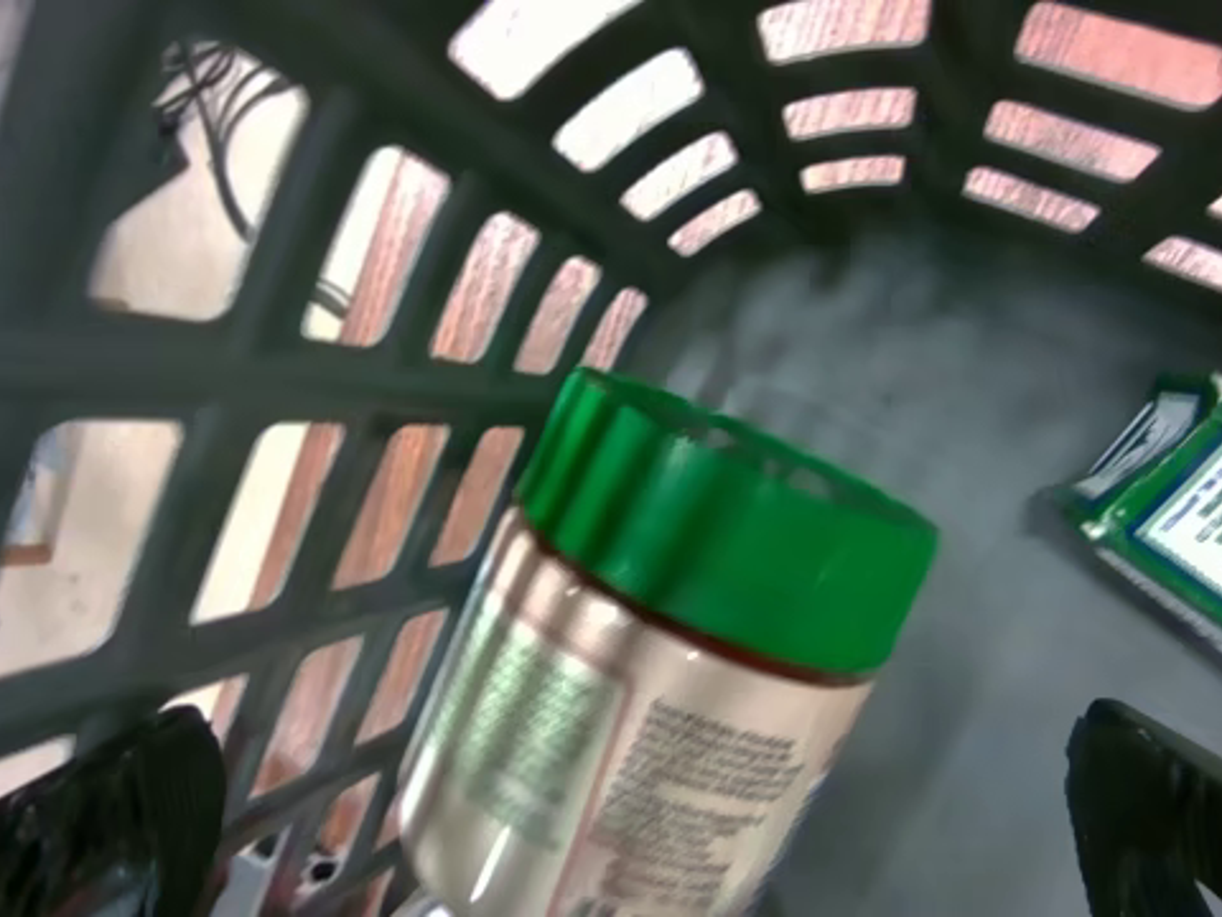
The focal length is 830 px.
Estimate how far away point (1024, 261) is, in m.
0.15
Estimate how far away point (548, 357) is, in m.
0.13
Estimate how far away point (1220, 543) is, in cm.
13.7
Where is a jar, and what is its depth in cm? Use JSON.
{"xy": [701, 576], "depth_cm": 10.7}
